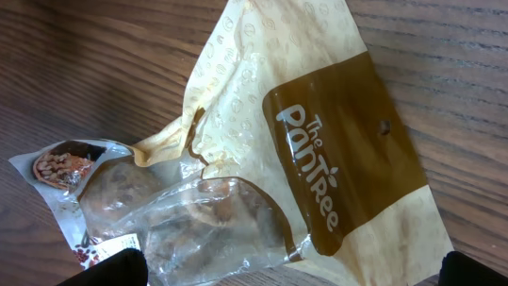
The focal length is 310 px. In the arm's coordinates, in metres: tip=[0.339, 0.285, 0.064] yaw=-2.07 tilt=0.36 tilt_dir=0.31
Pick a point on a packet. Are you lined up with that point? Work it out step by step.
Packet: pixel (280, 176)
Spot straight below the gripper: (313, 230)
Error right in the picture ≈ -0.014 m
Error up in the picture ≈ 0.020 m
Picture right, in the arm's axes = (cos(yaw), sin(yaw)) = (cos(-2.07), sin(-2.07)) = (-0.479, -0.878)
Picture up, in the arm's axes = (-sin(yaw), cos(yaw)) = (0.878, -0.479)
Move = error right × picture right + error up × picture up = -0.014 × (-0.479, -0.878) + 0.020 × (0.878, -0.479) = (0.024, 0.003) m
New position = tip + move = (0.339, 0.285) + (0.024, 0.003) = (0.363, 0.288) m
Distance to move = √(0.024² + 0.003²) = 0.024 m
Lined up (within 0.02 m)? 0.024 ≥ 0.02, so no
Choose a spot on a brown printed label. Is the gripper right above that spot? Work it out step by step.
Brown printed label: pixel (342, 143)
Spot straight below the gripper: (313, 230)
Error right in the picture ≈ 0.009 m
Error up in the picture ≈ 0.033 m
Picture right, in the arm's axes = (cos(yaw), sin(yaw)) = (cos(-2.07), sin(-2.07)) = (-0.479, -0.878)
Picture up, in the arm's axes = (-sin(yaw), cos(yaw)) = (0.878, -0.479)
Move = error right × picture right + error up × picture up = 0.009 × (-0.479, -0.878) + 0.033 × (0.878, -0.479) = (0.025, -0.024) m
New position = tip + move = (0.339, 0.285) + (0.025, -0.024) = (0.364, 0.261) m
Distance to move = √(0.025² + (-0.024)²) = 0.035 m
Lined up (within 0.02 m)? 0.035 ≥ 0.02, so no
